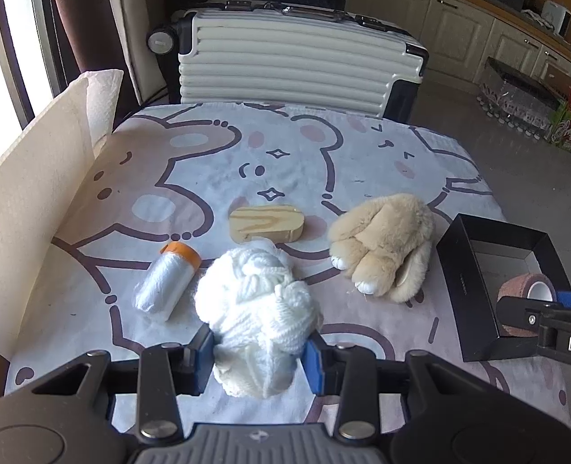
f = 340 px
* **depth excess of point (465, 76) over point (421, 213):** 98 cm.
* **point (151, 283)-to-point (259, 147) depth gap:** 23 cm.
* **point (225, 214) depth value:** 44 cm.
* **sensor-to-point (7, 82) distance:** 36 cm.
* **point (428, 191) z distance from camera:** 54 cm.
